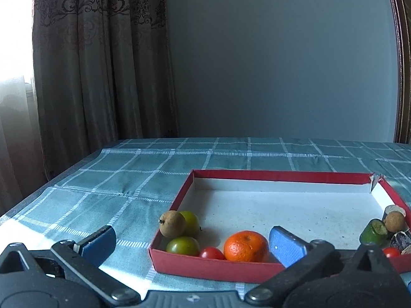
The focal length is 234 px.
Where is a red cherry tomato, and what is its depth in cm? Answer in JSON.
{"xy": [211, 253], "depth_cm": 20.8}
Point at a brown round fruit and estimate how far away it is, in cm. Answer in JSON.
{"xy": [171, 224], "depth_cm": 22.3}
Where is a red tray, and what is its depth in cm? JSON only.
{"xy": [262, 176], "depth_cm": 35.7}
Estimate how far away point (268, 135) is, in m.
1.224
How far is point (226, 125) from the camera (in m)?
1.303
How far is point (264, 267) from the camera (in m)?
0.184
